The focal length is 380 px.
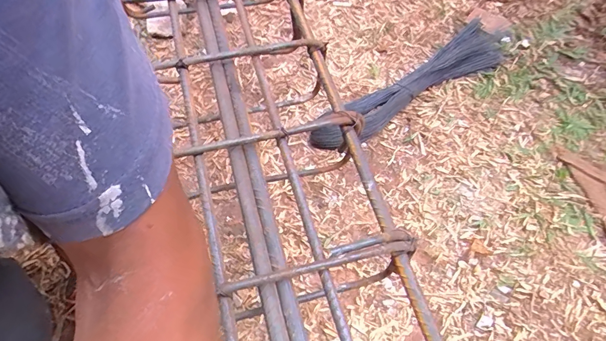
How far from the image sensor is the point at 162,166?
0.561 feet

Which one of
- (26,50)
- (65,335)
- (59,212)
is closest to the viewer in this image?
(26,50)

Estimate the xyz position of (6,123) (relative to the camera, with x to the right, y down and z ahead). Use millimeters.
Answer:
(-96, -15, 124)

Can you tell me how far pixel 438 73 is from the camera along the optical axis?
2.332ft

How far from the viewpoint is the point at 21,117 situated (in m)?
0.12

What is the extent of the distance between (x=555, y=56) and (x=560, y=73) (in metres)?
0.03

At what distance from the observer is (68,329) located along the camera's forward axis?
48.3 centimetres

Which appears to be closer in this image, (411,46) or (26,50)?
(26,50)

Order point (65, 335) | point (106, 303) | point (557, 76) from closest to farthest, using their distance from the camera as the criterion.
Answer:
point (106, 303), point (65, 335), point (557, 76)

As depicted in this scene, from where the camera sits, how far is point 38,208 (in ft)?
0.47

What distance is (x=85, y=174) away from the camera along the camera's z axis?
144 mm

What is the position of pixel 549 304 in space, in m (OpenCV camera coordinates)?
(0.328, 0.178, 0.508)

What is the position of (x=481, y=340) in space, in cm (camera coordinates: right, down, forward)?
(22.7, 21.7, 48.8)

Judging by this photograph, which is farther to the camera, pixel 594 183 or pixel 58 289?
pixel 594 183

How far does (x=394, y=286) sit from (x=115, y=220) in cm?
44.3

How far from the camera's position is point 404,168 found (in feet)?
2.04

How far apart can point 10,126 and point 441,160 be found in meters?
0.60

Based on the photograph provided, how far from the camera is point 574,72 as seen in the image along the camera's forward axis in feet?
2.34

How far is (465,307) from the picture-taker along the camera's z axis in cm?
51.1

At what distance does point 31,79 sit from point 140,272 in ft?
0.29

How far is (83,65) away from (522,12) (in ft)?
2.96

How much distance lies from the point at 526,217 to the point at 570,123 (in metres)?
0.21

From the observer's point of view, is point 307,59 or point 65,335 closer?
point 65,335
